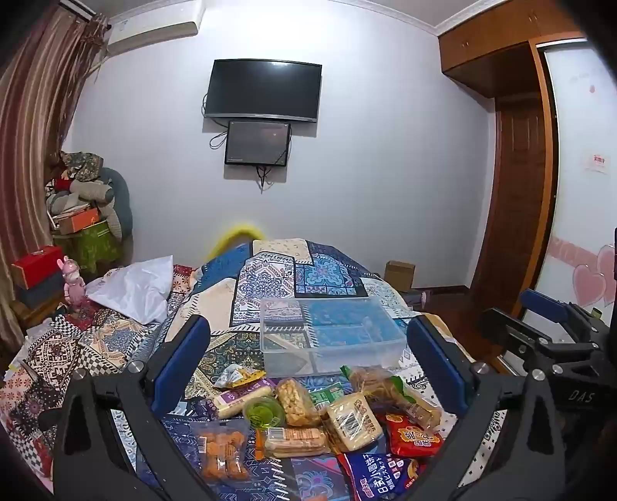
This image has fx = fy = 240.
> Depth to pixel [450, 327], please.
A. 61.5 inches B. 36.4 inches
A. 61.5 inches
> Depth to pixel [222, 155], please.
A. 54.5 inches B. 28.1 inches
A. 54.5 inches
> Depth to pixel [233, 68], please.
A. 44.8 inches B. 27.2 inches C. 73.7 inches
A. 44.8 inches
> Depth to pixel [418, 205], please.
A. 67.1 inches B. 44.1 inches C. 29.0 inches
A. 67.1 inches
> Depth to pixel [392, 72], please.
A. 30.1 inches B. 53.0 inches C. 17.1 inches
B. 53.0 inches
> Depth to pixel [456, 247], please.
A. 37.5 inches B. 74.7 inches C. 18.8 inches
B. 74.7 inches
